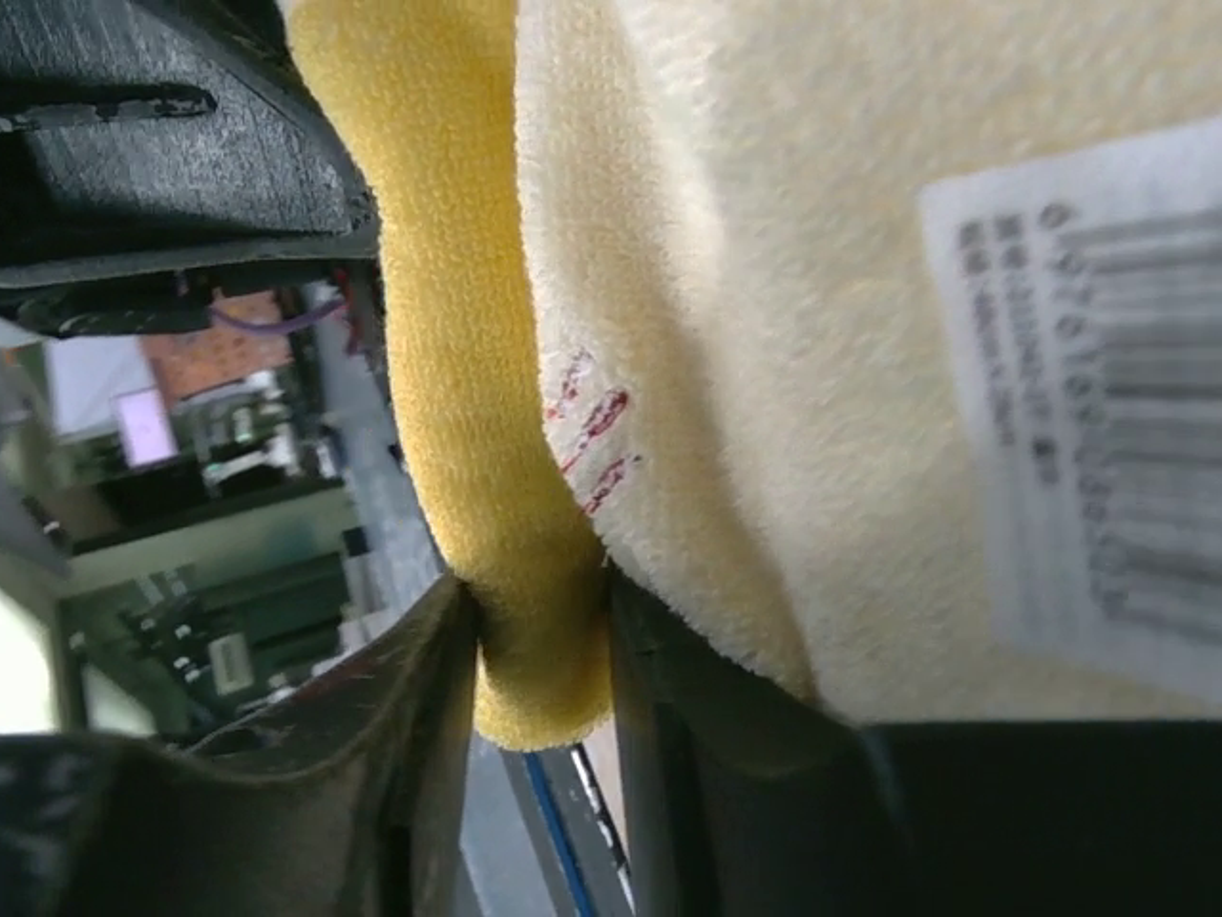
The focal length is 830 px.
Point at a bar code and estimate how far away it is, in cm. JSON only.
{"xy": [1156, 384], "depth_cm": 5.6}
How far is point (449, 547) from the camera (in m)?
0.129
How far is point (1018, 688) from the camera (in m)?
0.075
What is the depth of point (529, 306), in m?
0.114
